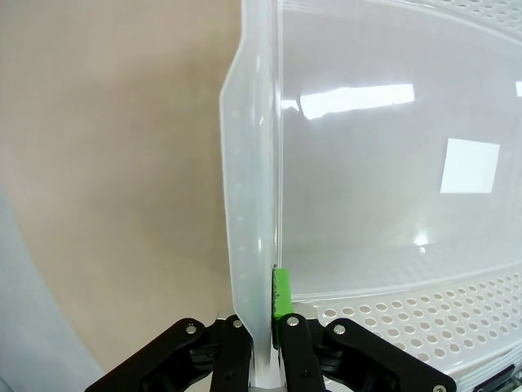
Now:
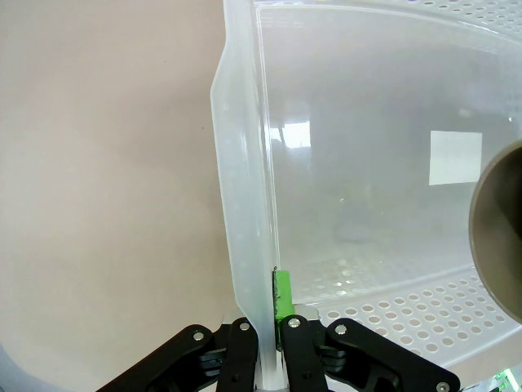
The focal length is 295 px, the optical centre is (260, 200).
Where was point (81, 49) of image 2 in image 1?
out of view
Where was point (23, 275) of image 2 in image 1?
hidden
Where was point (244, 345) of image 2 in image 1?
on the gripper
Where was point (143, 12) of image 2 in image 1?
out of view
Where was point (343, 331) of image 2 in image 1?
on the gripper
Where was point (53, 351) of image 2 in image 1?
out of view
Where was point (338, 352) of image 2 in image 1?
on the gripper
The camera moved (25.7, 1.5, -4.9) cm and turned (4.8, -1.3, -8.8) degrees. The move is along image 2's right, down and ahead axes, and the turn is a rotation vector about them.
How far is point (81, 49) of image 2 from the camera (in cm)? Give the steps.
Same point in image 1: out of view, so can't triangulate
Depth by eye ≈ 17.1 cm
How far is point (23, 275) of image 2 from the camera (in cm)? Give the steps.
Same point in image 1: hidden, so can't triangulate
Depth by eye ≈ 23.4 cm
